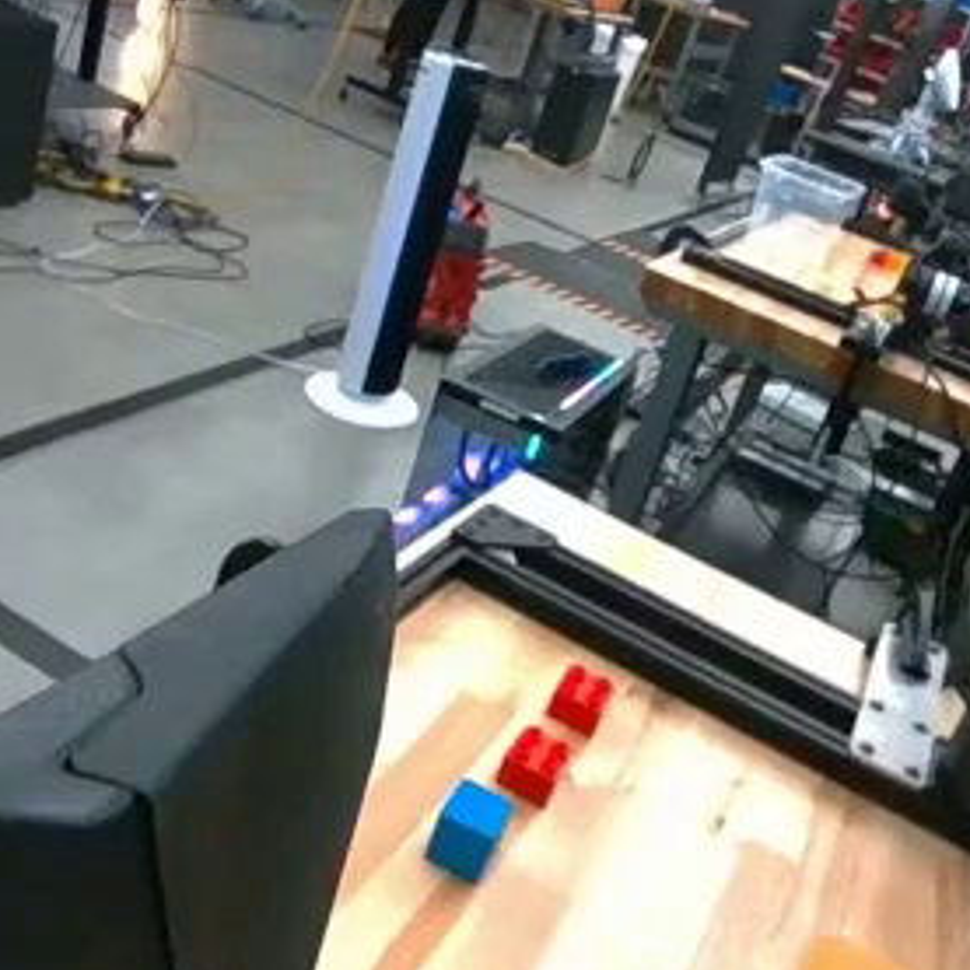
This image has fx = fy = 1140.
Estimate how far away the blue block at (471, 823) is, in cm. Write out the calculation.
Actual size ≈ 4.2 cm
Edge pixels: (448, 871), (489, 789)
Apparent size = √((489 - 448)² + (871 - 789)²) = 92 px
Distance from the camera = focal length · actual size / apparent size = 1140 · 4.2 / 92 = 52.0 cm
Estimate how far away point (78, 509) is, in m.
2.274
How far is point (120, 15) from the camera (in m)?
4.743
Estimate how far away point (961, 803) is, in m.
0.697
